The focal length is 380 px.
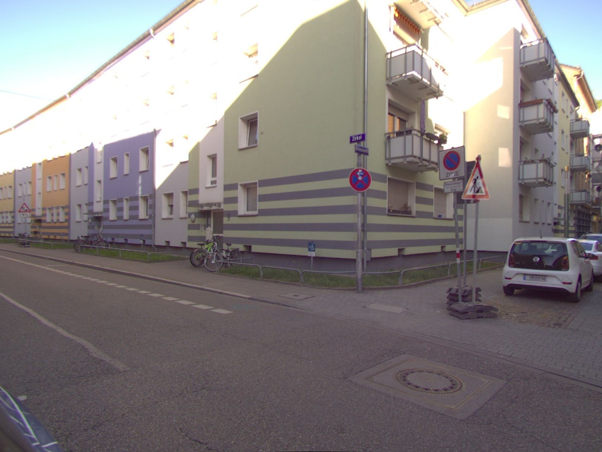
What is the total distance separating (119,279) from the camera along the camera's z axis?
13.4 metres

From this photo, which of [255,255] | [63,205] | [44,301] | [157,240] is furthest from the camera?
[63,205]

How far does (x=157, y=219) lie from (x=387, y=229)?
1349 centimetres

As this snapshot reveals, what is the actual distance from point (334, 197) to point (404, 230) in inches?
138

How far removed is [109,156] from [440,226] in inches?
864

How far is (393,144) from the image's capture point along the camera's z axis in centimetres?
1281

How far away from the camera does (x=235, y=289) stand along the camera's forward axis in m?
10.6

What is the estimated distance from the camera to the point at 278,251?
14.1 m

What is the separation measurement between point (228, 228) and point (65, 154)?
25.6m

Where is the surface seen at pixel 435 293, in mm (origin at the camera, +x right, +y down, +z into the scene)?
(3515, 1718, 9682)

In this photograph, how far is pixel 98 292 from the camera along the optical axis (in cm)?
1015

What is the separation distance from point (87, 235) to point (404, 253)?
80.6 ft

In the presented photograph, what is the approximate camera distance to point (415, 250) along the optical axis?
14.6 meters

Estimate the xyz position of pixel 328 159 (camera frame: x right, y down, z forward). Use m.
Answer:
(0.92, -2.14, 12.46)

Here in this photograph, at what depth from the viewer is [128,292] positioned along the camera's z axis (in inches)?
398

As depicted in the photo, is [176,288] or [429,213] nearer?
[176,288]

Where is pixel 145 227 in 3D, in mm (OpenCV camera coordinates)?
(-8946, 90, 21982)

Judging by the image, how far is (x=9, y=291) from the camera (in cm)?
1012

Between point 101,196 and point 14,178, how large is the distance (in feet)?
77.1

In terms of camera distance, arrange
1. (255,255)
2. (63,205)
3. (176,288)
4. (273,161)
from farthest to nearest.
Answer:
1. (63,205)
2. (255,255)
3. (273,161)
4. (176,288)

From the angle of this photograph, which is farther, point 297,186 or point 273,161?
point 273,161

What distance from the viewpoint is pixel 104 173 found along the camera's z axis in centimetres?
2660

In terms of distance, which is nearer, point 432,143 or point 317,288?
point 317,288
